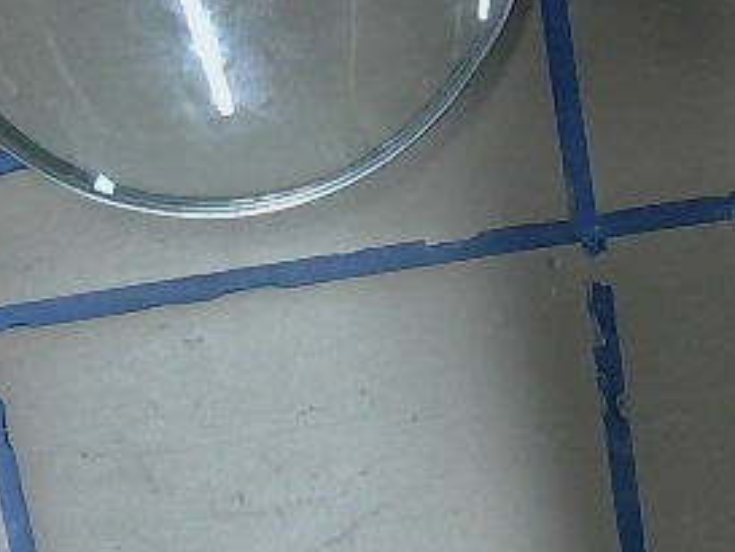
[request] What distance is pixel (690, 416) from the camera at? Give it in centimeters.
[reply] 48.1 centimeters
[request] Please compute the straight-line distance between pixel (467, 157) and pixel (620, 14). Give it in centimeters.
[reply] 7.7 centimeters
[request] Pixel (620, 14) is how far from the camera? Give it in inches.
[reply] 17.9 inches
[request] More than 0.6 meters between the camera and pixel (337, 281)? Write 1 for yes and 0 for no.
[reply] 0
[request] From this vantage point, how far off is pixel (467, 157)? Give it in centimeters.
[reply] 46.7 centimeters
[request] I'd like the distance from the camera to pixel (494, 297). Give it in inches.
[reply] 18.8 inches
